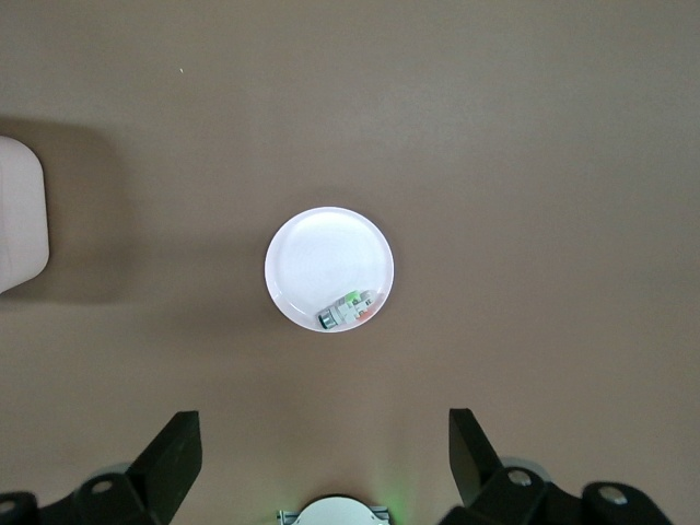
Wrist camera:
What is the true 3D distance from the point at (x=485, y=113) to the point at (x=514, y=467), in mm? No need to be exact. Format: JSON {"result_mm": 557}
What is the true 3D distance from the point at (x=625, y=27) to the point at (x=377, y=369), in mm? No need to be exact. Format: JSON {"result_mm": 587}
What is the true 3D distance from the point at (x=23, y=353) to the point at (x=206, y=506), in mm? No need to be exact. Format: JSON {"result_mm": 378}
